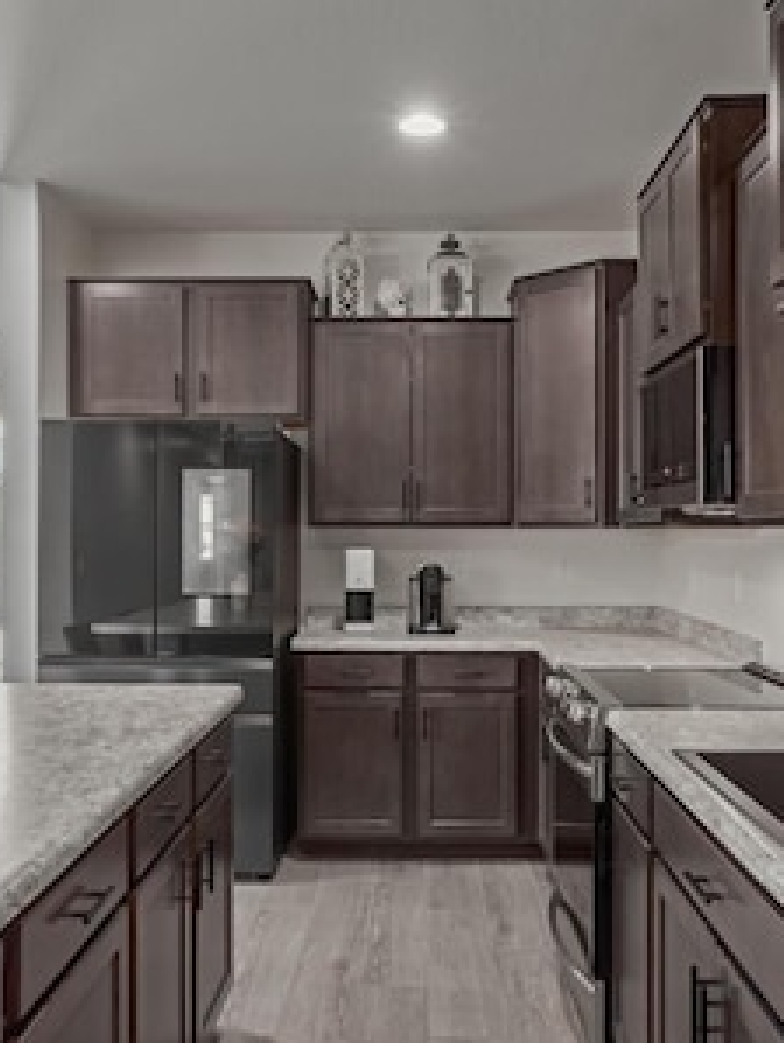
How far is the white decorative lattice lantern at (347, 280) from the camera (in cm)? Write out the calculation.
Edge pixels: (344, 232), (345, 318)
True size ≈ 37.5 cm
Apparent size = √((345 − 344)² + (318 − 232)²) = 86 px
Focal length ≈ 1070 px
Depth = focal length × true size ÷ apparent size = 1070 × 37.5 ÷ 86 = 466.6 cm
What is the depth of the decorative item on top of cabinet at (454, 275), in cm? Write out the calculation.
Edge pixels: (451, 232), (451, 318)
True size ≈ 37.3 cm
Apparent size = 318 − 232 = 86 px
Depth = focal length × true size ÷ apparent size = 1070 × 37.3 ÷ 86 = 464.1 cm
